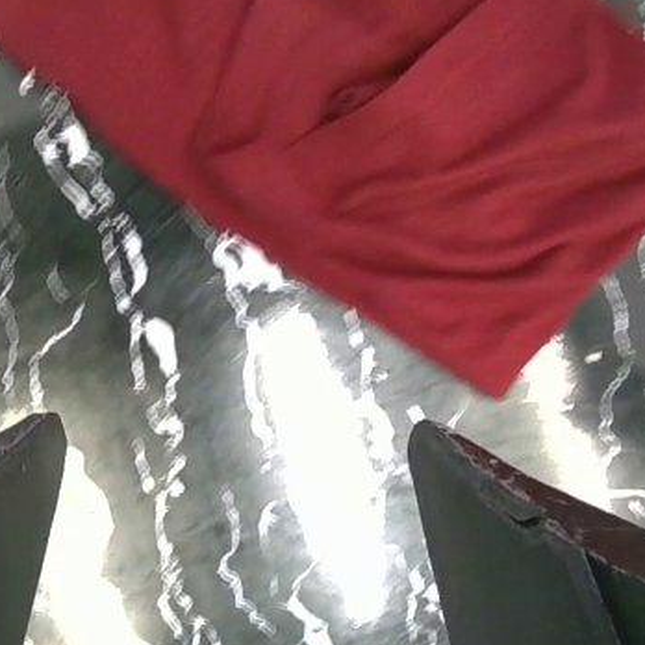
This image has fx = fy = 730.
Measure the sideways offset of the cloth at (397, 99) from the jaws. 7.0 cm to the right
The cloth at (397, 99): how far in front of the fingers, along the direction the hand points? 21.5 cm
